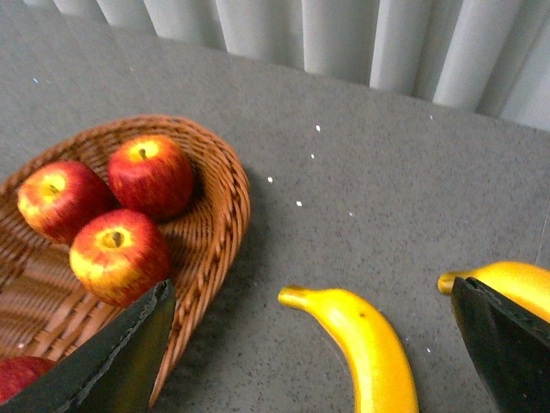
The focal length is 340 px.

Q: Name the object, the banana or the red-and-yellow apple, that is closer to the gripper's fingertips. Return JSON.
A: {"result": "banana"}
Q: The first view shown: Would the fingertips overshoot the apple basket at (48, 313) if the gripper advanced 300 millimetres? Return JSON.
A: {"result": true}
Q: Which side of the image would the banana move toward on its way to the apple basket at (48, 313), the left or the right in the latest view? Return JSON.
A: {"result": "left"}
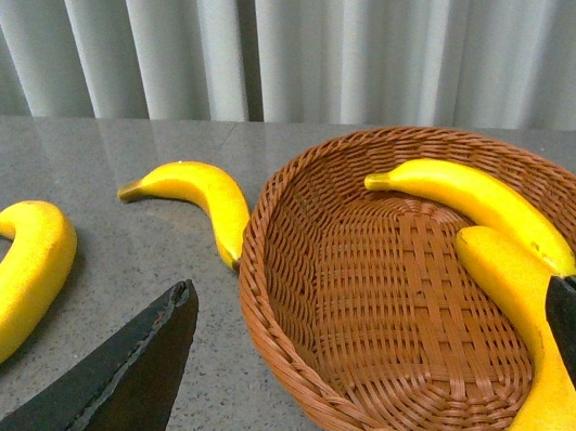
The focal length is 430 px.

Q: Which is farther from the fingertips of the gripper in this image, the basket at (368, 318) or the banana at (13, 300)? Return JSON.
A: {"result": "banana"}
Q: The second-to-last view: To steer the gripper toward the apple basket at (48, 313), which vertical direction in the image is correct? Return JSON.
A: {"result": "down"}
